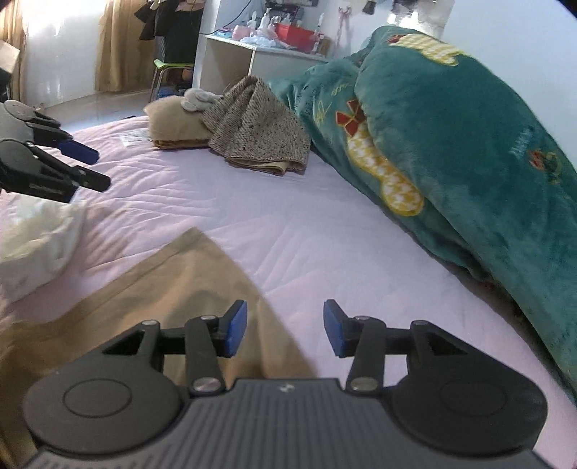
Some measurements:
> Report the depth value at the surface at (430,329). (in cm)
roughly 7.9cm
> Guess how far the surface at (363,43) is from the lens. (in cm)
roughly 97.3cm
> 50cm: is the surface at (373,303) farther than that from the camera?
no
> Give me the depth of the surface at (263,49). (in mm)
roughly 955mm
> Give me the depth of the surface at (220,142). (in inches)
roughly 20.2in
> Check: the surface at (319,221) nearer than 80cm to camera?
yes
